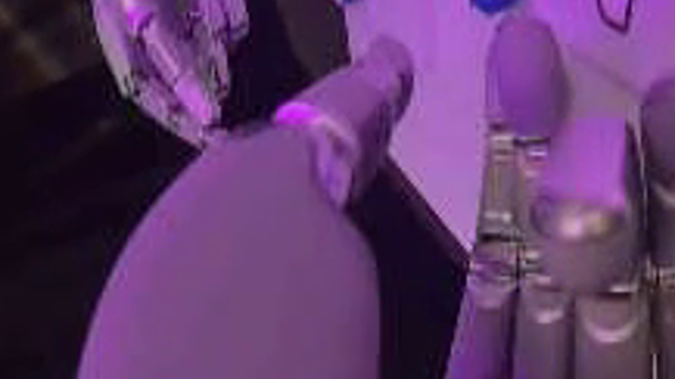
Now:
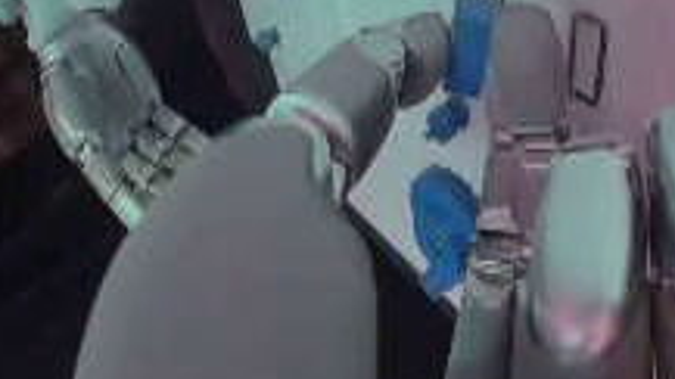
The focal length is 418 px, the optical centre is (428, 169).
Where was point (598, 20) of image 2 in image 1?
out of view
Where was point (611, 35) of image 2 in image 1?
out of view
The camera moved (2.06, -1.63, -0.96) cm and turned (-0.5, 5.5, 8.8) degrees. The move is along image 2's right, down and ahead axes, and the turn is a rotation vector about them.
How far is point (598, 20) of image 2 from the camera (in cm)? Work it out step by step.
Same point in image 1: out of view, so can't triangulate
Depth ≈ 10.9 cm
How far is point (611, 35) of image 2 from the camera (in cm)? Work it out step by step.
Same point in image 1: out of view, so can't triangulate
Depth ≈ 10.9 cm
